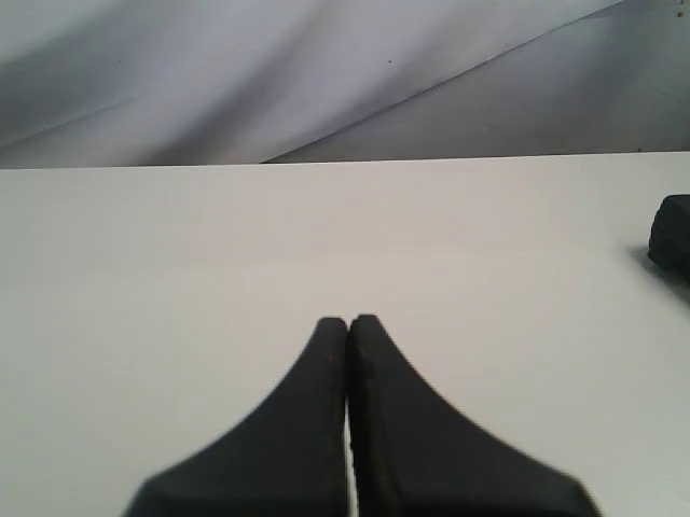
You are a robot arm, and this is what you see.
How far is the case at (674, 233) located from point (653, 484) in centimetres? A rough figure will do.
22cm.
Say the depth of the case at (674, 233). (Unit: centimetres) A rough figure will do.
44cm.
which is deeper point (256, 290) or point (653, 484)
Point (256, 290).
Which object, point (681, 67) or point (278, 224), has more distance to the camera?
Point (681, 67).
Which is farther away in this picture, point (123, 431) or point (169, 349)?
Point (169, 349).
